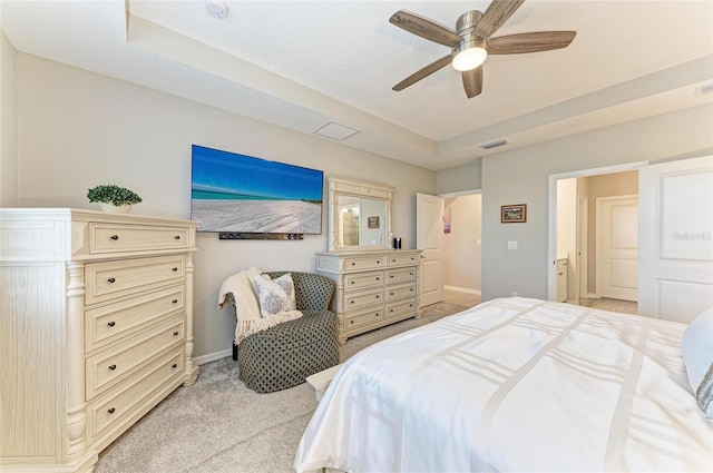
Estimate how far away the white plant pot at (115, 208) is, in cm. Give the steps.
Edge pixels: (98, 206), (131, 207)
Real span ~ 21.0 cm
Apparent span = sqrt((131 - 98)**2 + (207 - 206)**2) = 33 px
Focal length ~ 270 px
Distance = focal length * real span / apparent span = 270 * 21.0 / 33 = 171.8 cm
